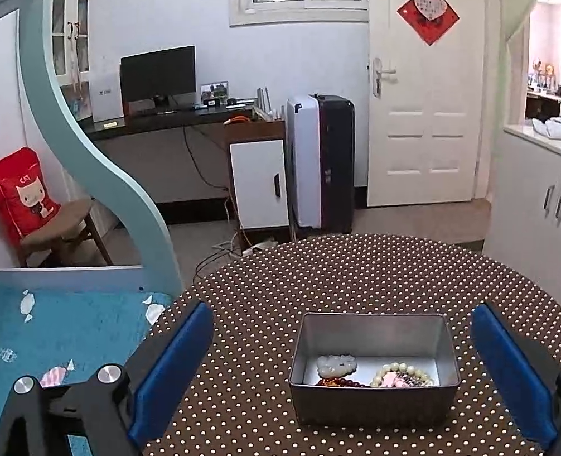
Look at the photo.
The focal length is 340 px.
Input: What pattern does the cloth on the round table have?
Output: It is dark brown with small white polka dots.
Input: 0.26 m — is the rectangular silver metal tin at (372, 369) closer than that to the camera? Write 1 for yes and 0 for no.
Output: 0
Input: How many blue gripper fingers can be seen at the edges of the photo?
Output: Two
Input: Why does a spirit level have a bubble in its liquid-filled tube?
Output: The bubble rises to the highest point of the tube, so it sits between the marks when the surface is level.
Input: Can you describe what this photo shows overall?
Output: A gripper with blue fingers reaches over a table in a home, where an open metal tin holds beaded jewelry and a pale carved piece. Behind it are a desk with a computer screen, two upright suitcases and a closed door with a red decoration. On the left, a red cat cushion rests on a wooden chair beyond a curved teal frame.
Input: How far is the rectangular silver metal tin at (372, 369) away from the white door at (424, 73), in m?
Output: ~2.10 m
